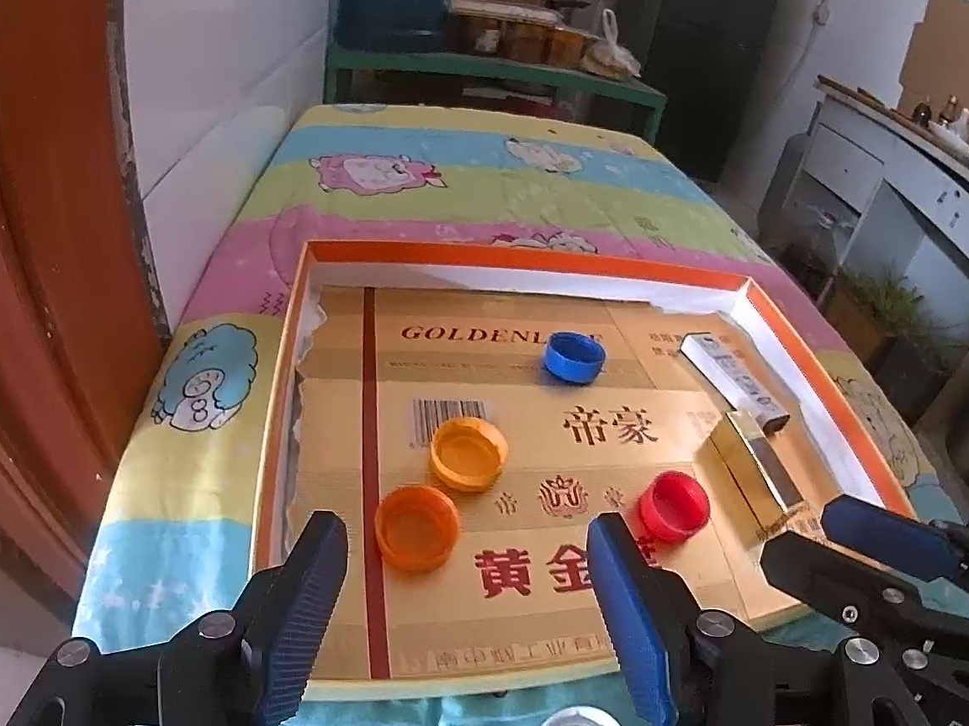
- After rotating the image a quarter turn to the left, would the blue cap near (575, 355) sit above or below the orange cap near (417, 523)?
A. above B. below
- A
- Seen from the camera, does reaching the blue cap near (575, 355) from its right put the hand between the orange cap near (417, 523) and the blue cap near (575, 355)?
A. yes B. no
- B
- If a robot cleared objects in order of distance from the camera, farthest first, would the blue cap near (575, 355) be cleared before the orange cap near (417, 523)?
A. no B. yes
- B
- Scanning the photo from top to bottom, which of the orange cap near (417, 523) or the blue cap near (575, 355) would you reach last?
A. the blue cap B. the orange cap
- B
